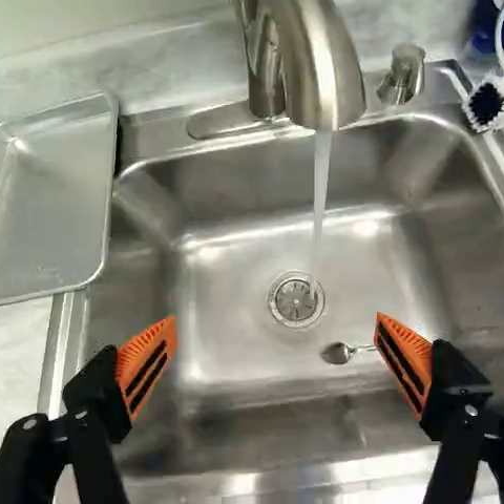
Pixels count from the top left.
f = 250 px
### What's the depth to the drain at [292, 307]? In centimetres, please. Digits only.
50.6

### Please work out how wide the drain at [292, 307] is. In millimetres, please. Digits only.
112

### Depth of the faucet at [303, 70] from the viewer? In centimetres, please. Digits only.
14.7

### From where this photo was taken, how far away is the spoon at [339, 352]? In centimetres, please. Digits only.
46.4

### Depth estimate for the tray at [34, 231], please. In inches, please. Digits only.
13.6

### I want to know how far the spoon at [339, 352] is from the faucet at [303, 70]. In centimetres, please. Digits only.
43.5

